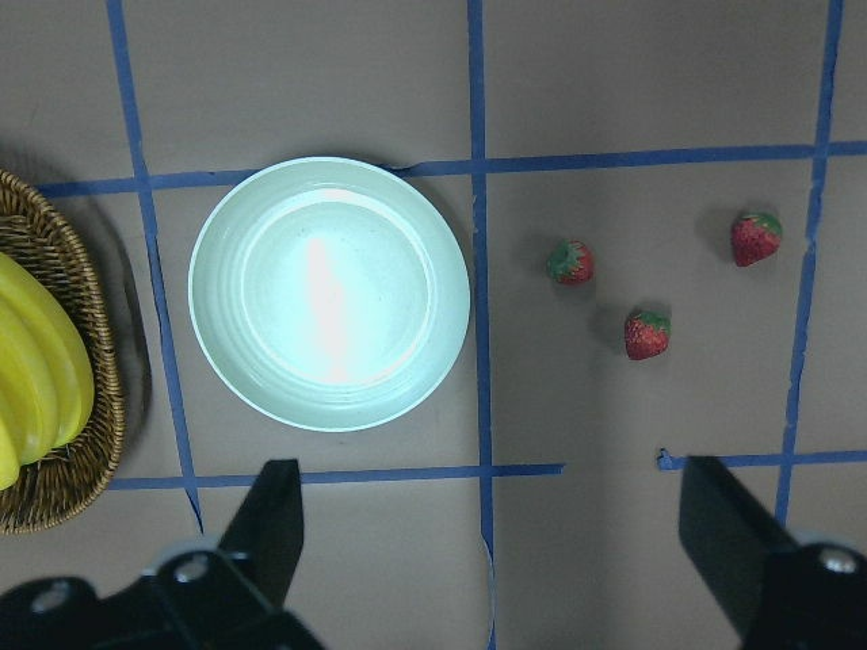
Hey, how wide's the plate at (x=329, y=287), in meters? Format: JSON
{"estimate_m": 0.197}

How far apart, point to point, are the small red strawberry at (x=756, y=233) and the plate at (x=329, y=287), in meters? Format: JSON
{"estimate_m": 0.298}

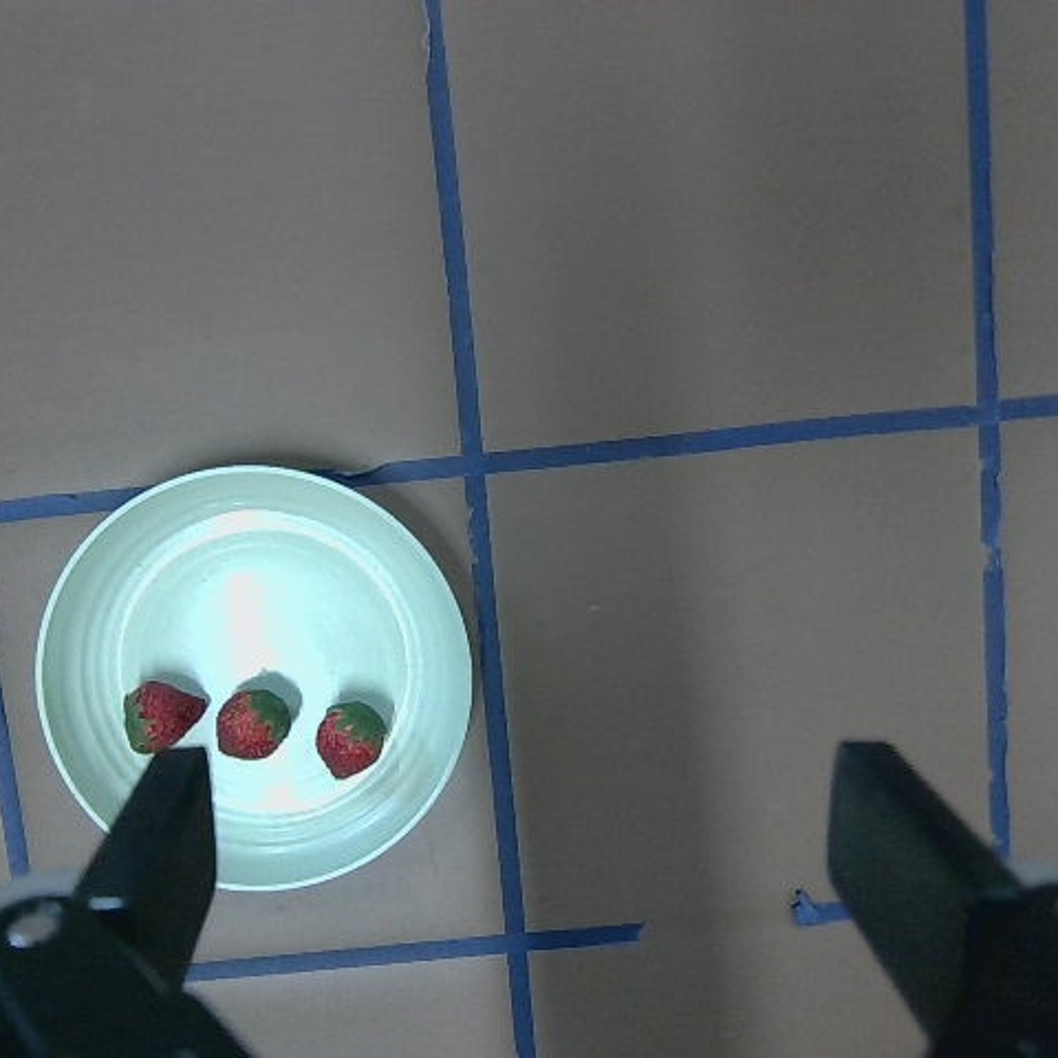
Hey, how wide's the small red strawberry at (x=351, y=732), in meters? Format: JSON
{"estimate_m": 0.031}

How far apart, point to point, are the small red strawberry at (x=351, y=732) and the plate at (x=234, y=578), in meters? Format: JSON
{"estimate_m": 0.090}

